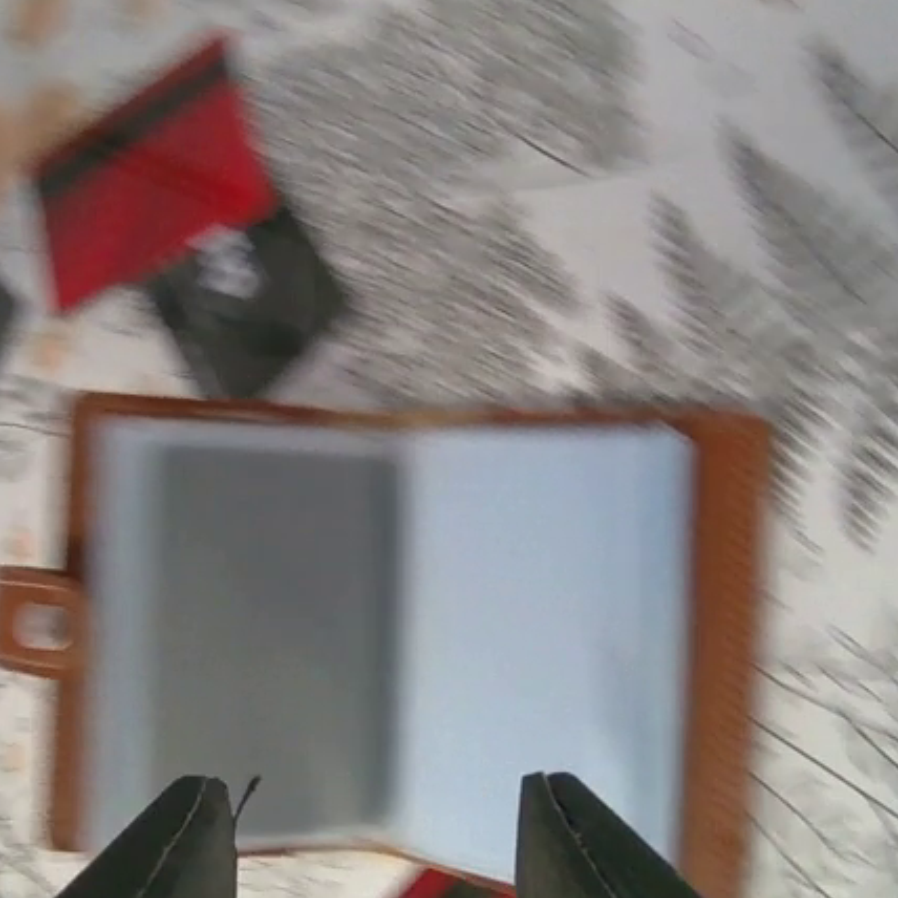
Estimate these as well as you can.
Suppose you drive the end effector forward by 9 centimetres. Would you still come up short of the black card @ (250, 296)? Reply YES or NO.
YES
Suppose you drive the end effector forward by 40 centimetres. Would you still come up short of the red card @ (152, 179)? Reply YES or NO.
NO
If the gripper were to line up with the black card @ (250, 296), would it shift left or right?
left
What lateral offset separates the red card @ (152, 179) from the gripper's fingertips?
left: 6.9 centimetres
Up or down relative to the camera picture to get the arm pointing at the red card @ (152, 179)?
up
